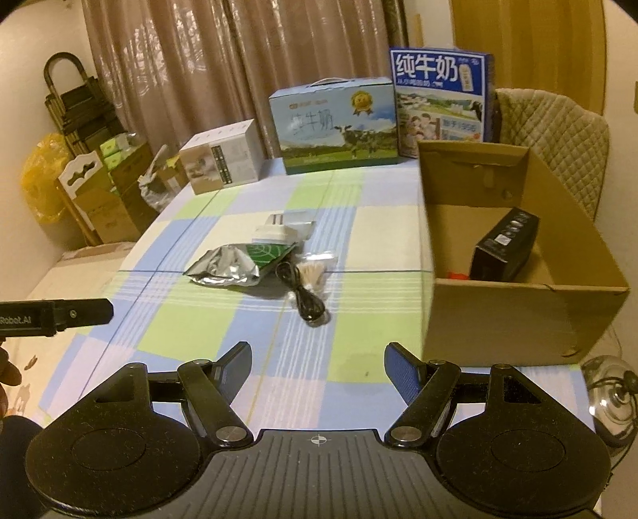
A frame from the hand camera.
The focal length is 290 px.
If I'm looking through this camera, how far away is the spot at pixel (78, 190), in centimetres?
Roughly 102.9 centimetres from the viewpoint.
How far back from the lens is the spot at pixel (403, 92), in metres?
I'd say 0.566 metres.
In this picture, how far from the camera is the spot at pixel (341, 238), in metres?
The spot at pixel (341, 238) sits about 0.493 metres away.
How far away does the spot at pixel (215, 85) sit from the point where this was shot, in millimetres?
1311 millimetres or so.
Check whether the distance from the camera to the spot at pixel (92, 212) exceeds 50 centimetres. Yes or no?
Yes.
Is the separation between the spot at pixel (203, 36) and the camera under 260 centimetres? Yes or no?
Yes.
